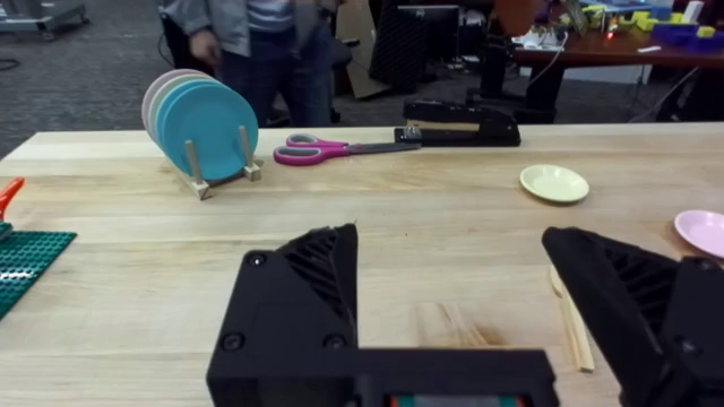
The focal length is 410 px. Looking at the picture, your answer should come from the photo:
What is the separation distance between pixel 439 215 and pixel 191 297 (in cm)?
27.5

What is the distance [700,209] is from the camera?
48.1 cm

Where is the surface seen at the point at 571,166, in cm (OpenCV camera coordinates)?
(29.0, -5.6, 56.1)

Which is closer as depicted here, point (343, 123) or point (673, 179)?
point (673, 179)

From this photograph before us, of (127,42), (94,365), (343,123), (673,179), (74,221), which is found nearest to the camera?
(94,365)

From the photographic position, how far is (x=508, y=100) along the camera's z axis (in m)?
2.81

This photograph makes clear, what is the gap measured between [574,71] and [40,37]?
5.04 meters

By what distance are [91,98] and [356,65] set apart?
74.94 inches

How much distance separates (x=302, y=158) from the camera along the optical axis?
0.56m

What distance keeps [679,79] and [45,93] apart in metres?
4.18

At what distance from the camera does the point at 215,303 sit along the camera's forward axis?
14.76 inches

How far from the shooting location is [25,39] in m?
4.13

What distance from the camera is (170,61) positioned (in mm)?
3569

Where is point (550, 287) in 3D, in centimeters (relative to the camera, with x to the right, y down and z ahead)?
(18.0, 7.5, 38.7)

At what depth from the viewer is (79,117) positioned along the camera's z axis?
2.68 m

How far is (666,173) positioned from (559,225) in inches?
8.50

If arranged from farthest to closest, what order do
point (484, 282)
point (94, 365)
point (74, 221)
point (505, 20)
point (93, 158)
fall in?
1. point (505, 20)
2. point (93, 158)
3. point (74, 221)
4. point (484, 282)
5. point (94, 365)

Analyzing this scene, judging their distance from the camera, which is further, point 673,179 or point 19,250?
point 673,179

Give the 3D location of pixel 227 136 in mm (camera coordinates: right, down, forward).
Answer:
(-161, -88, 506)

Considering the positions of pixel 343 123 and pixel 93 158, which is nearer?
pixel 93 158

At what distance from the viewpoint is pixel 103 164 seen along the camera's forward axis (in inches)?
22.59

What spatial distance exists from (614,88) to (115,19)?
517.6cm

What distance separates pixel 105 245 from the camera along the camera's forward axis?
43.8 cm
